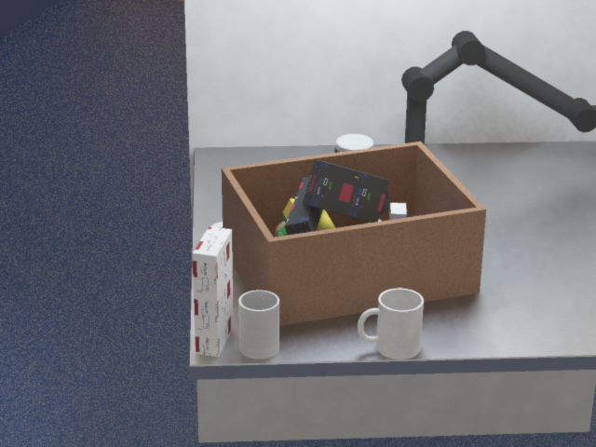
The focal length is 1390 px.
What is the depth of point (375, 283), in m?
2.430
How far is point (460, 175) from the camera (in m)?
2.941
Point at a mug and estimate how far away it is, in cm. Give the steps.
Location: (259, 324)
Edges: (258, 291), (258, 358)
Span in pixels = 358 - 291 = 67 px
Real span ≈ 11.4 cm
Depth = focal length · real span / span in pixels = 1390 · 11.4 / 67 = 236.5 cm
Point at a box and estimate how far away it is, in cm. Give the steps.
Location: (345, 191)
Edges: (308, 181), (383, 201)
Span in pixels = √((383 - 308)² + (201 - 181)²) = 78 px
Real span ≈ 13.7 cm
Depth = focal length · real span / span in pixels = 1390 · 13.7 / 78 = 244.1 cm
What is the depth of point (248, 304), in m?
2.331
